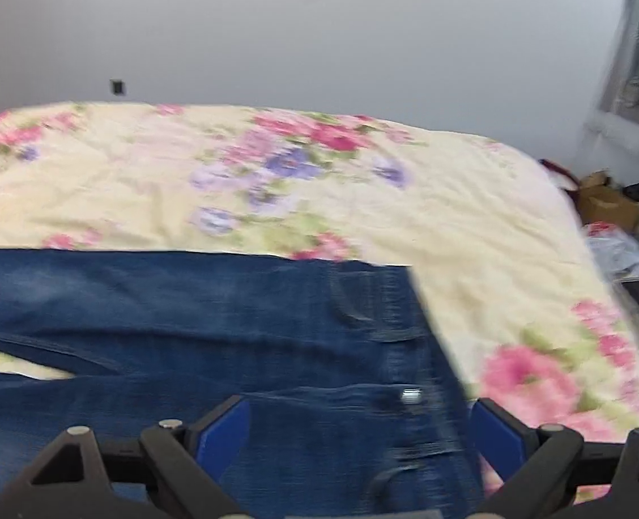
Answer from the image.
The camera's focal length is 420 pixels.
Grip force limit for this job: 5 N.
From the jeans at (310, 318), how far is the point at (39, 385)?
roughly 34.0 centimetres

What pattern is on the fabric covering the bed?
It has pink and purple flowers with green leaves on a cream background.

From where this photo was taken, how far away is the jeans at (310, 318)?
I'd estimate 49.5 centimetres.

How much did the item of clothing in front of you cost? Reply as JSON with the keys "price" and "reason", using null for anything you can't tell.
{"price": null, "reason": "The photo doesn't show what it cost."}

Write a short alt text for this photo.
A robot gripper reaches toward a pair of blue jeans lying on a bed.

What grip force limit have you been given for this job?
5 N

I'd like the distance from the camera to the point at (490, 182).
Its depth is about 79.5 centimetres.

